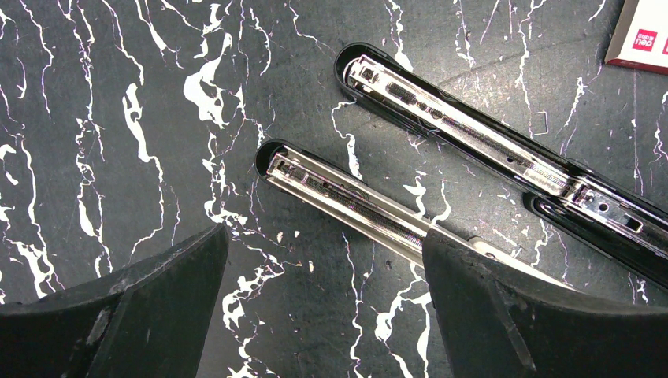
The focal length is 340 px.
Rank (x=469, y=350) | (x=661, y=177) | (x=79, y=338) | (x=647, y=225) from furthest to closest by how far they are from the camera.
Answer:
(x=661, y=177) > (x=647, y=225) > (x=469, y=350) > (x=79, y=338)

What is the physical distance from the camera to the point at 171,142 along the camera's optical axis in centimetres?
22.8

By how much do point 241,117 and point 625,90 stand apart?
0.225 meters

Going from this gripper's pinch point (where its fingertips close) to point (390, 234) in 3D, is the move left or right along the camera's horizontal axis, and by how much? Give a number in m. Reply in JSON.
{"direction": "right", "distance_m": 0.039}

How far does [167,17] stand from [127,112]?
6.8 centimetres

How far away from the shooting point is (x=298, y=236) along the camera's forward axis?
226 mm

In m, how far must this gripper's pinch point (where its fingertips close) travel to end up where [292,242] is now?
0.083

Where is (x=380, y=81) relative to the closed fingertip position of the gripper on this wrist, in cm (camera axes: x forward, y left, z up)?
(3.2, -3.1, 7.7)

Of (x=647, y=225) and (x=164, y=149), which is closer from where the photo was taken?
(x=647, y=225)

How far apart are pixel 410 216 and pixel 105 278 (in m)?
0.157

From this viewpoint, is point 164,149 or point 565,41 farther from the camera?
point 164,149

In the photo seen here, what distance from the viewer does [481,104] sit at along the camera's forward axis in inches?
7.85

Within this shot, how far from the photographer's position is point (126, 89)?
0.743ft

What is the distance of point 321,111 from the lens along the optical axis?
21.2 cm

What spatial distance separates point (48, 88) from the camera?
0.766 feet

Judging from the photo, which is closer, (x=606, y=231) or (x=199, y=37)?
(x=606, y=231)

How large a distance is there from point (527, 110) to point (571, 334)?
0.174 meters

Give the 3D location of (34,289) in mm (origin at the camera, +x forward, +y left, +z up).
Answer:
(261, 228, -75)

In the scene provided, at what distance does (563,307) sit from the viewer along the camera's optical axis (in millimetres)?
63

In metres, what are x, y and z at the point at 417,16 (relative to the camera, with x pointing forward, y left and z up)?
(0.197, -0.052, 0.102)

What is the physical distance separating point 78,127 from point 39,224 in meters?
0.083

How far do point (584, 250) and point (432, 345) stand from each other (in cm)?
11.1

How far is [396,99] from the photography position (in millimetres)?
183

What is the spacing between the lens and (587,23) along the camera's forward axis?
0.610ft

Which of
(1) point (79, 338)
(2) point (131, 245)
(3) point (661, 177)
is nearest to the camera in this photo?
(1) point (79, 338)

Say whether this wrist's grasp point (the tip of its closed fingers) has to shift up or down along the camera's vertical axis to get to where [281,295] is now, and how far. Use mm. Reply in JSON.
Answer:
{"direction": "down", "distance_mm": 54}

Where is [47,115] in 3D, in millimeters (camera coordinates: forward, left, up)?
(237, 197, 54)
